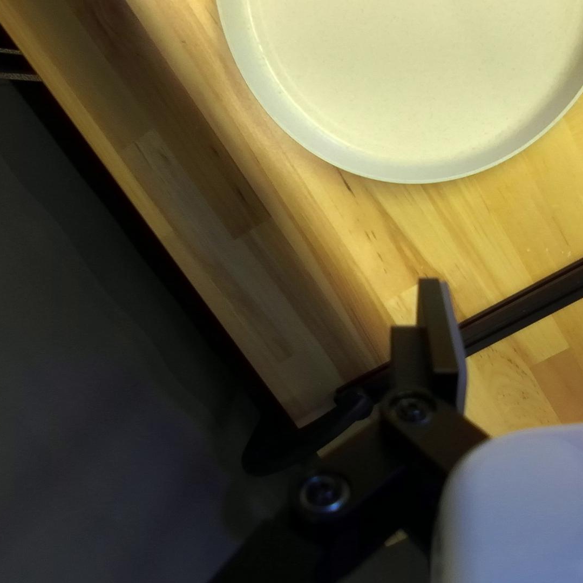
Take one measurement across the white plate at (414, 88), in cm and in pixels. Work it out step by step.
True size ≈ 21.2 cm
Edges: (252, 91), (581, 91)
Apparent size = 581 − 252 = 329 px
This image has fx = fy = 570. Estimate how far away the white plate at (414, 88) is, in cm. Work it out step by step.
Depth = focal length × true size ÷ apparent size = 570 × 21.2 ÷ 329 = 36.7 cm
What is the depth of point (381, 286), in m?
0.435
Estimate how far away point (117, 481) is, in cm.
39.9
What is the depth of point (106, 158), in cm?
41.6
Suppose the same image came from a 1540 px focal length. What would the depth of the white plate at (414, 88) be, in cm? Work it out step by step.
Depth = focal length × true size ÷ apparent size = 1540 × 21.2 ÷ 329 = 99.2 cm
